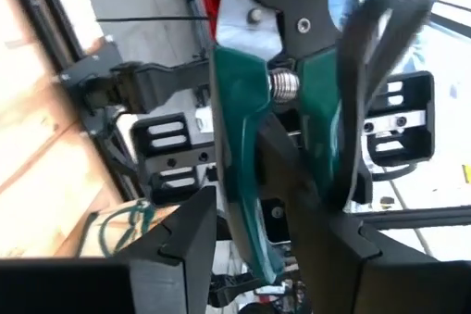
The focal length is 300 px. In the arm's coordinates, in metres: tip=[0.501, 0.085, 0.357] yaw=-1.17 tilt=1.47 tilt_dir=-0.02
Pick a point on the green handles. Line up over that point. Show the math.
Green handles: at (238, 130)
Spot straight below the gripper: (247, 203)
Error right in the picture ≈ -0.022 m
Error up in the picture ≈ 0.016 m
Picture right, in the arm's axes = (cos(yaw), sin(yaw)) = (cos(-1.17), sin(-1.17)) = (0.390, -0.921)
Picture up, in the arm's axes = (-sin(yaw), cos(yaw)) = (0.921, 0.390)
Move = error right × picture right + error up × picture up = -0.022 × (0.390, -0.921) + 0.016 × (0.921, 0.390) = (0.006, 0.027) m
Target = tip + move = (0.501, 0.085) + (0.006, 0.027) = (0.507, 0.112) m
Length of the move = √(0.006² + 0.027²) = 0.028 m
Lined up before the move (within 0.02 m)? 0.028 ≥ 0.02, so no
